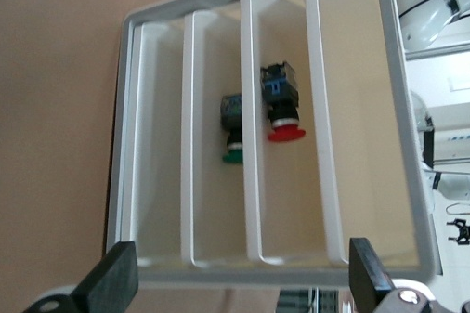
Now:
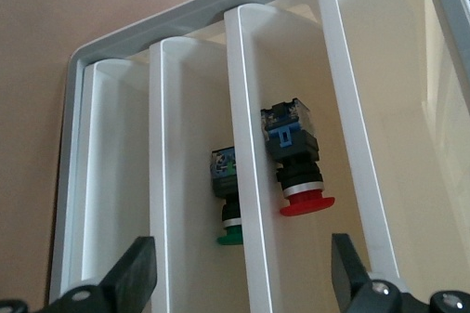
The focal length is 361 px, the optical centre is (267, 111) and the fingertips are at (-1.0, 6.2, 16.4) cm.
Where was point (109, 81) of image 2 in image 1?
[151, 39]
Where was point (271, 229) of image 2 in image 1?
[261, 151]
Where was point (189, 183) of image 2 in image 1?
[207, 117]
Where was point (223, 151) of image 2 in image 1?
[231, 98]
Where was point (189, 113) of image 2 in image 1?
[208, 68]
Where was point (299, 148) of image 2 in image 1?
[284, 95]
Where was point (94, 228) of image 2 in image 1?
[140, 144]
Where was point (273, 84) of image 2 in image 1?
[271, 49]
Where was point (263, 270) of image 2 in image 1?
[255, 179]
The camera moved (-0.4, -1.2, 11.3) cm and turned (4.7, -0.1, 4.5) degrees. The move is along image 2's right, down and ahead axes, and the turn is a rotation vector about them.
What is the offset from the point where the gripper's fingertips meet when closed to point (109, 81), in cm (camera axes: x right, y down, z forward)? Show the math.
In image 1: (151, 39)
Lens distortion: small
Corrected for the turn = (151, 39) rotated by (-4.7, 0.1, -4.5) degrees = (149, 78)
Disparity in x = 149 - 109 = 40 px
Pixels from centre = 149 - 267 = -118 px
Depth = (focal length * move right - pixels from centre * move ahead) / disparity = (361 * (-0.4) - (-118) * 11.3) / 40 = (-144.4 - (-1333.4)) / 40 = 1189 / 40 = 29.7 cm
Right of the camera ~ -13.2 cm
Down from the camera ~ -2.5 cm
Offset = (right, down, depth) - fingertips = (-13.2, -2.5, 29.7) - (-1.0, 6.2, 16.4) = (-12.2, -8.7, 13.3) cm
Would the fingertips close on that exact spot? no
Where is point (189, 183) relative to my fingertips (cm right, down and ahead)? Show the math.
In image 1: (207, 117)
Lens distortion: small
Corrected for the turn = (207, 117) rotated by (-4.7, 0.1, -4.5) degrees = (209, 151)
Disparity in y = 151 - 183 = -32 px
Pixels from centre = 151 - 111 = 40 px
Depth = (focal length * move down - pixels from centre * move ahead) / disparity = (361 * (-1.2) - 40 * 11.3) / (-32) = (-433.2 - 452) / (-32) = -885.2 / (-32) = 27.7 cm
Right of the camera = (x - centre x) * depth / focal length = (189 - 267) * 27.7 / 361 = -6.0 cm
Down from the camera = (y - centre y) * depth / focal length = (183 - 111) * 27.7 / 361 = 5.5 cm
Offset = (right, down, depth) - fingertips = (-6.0, 5.5, 27.7) - (-1.0, 6.2, 16.4) = (-5.0, -0.7, 11.3) cm
Would the fingertips close on that exact spot? no
